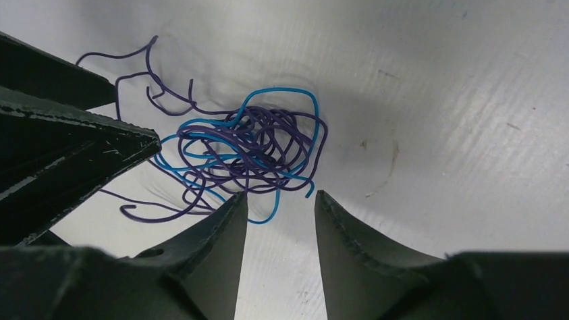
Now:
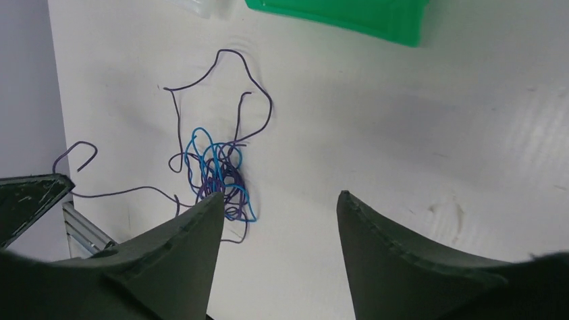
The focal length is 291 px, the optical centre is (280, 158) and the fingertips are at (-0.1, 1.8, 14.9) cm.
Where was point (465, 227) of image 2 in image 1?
[396, 168]
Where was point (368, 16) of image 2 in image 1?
out of view
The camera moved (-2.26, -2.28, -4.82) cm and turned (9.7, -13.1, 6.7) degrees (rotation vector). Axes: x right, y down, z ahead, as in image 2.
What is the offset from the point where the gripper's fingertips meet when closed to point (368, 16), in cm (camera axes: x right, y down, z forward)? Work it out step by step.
In image 1: out of view, so can't triangulate
Estimated depth ≈ 15.1 cm
Right of the camera = (x - centre x) * depth / focal length = (368 - 280) * 15.1 / 291 = 4.6 cm
Down from the camera = (y - centre y) * depth / focal length = (16 - 158) * 15.1 / 291 = -7.4 cm
Offset = (right, down, depth) - fingertips = (4.6, -7.4, 15.1) - (-0.1, 1.8, 14.9) = (4.7, -9.2, 0.2) cm
Between the fingers? no
